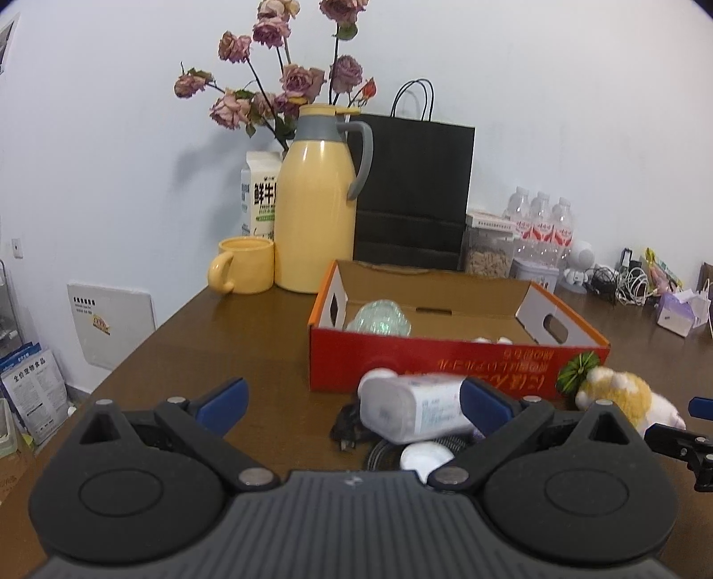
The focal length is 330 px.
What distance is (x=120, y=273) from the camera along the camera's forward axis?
0.837 meters

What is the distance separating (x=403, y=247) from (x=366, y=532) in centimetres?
63.8

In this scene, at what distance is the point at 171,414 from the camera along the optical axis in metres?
0.081

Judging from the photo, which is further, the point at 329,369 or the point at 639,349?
the point at 639,349

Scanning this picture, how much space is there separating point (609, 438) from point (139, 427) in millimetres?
139

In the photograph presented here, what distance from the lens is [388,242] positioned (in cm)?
65.9

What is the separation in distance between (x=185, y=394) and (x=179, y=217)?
648 mm

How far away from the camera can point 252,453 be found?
23.1 cm

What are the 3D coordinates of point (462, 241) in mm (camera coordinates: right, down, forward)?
(229, -119, 675)

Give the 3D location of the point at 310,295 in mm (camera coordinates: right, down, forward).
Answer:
(-71, -2, 540)

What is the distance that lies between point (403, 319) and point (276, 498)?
28.6cm

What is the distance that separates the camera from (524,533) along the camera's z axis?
0.128 feet

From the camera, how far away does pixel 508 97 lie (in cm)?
62.6

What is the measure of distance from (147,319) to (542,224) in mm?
1125

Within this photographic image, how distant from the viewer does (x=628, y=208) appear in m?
0.690

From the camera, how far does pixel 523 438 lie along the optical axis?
0.071 meters

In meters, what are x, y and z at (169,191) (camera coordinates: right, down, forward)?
(-0.486, -0.278, 0.748)

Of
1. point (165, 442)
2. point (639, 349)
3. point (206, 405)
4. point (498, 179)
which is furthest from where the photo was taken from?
point (498, 179)

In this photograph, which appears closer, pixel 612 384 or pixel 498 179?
pixel 612 384

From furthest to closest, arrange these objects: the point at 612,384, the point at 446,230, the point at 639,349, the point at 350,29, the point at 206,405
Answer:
the point at 446,230 > the point at 639,349 > the point at 350,29 > the point at 612,384 > the point at 206,405

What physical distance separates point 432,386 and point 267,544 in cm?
20.3

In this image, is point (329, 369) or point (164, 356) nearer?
point (329, 369)

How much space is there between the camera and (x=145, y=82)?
2.077ft
